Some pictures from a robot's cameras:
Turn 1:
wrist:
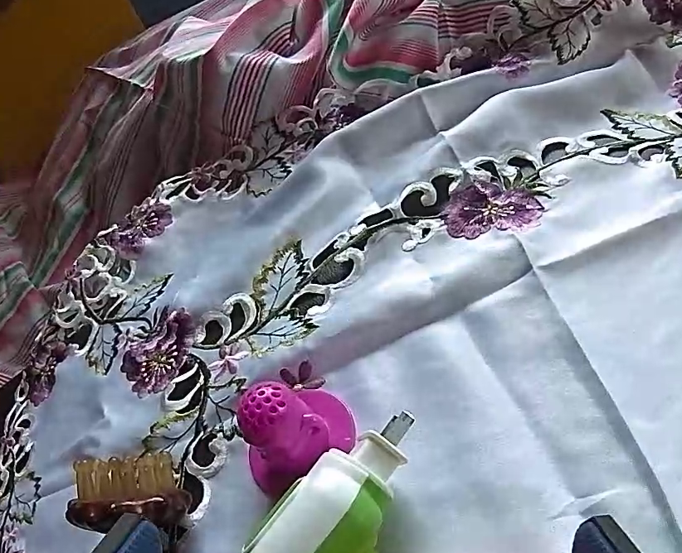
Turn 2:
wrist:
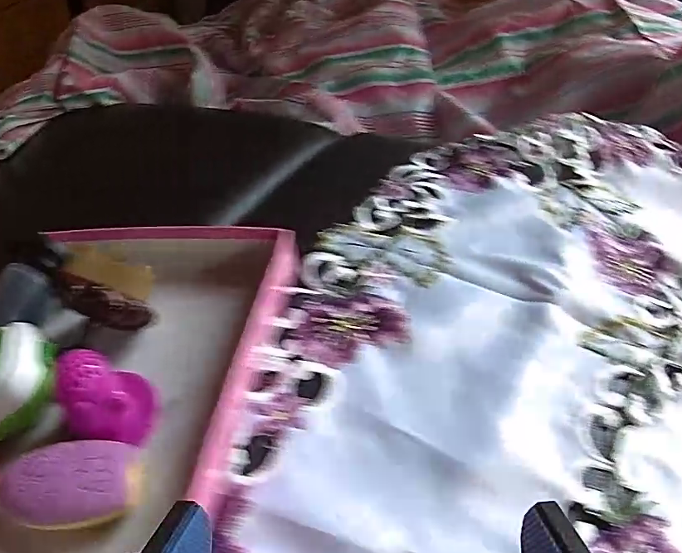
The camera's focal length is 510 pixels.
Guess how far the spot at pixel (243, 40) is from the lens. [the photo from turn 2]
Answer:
Approximately 28.4 inches.
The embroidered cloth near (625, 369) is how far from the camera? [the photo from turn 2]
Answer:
The depth is 9.6 inches.
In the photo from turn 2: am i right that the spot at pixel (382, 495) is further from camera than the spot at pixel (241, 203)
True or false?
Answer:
False
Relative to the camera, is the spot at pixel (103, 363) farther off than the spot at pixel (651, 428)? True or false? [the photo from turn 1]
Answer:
True
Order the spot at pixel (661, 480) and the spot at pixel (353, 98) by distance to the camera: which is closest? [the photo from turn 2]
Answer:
Should be the spot at pixel (661, 480).
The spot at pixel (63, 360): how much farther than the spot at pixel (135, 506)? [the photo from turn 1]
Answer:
Depth difference is 7.0 inches.
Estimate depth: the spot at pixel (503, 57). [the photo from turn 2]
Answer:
That's 22.4 inches.
